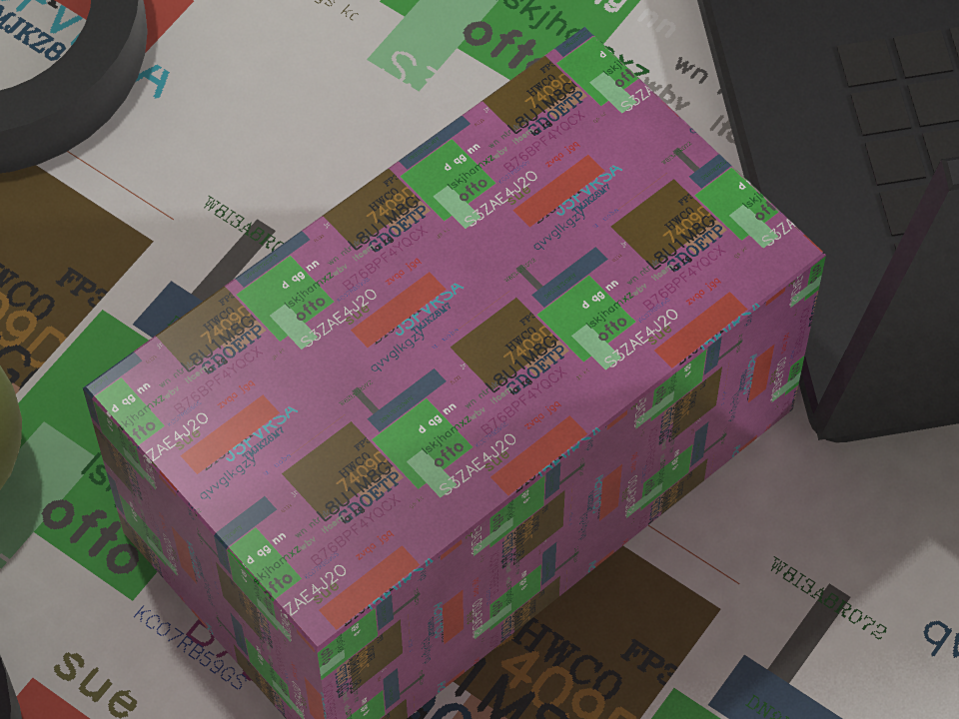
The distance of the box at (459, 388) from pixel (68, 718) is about 16.1 centimetres.
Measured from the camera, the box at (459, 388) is 75.0 centimetres away.
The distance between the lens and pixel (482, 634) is 80.1 centimetres.
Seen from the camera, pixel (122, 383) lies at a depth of 75.2 centimetres.
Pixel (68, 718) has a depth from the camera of 80.9 centimetres.
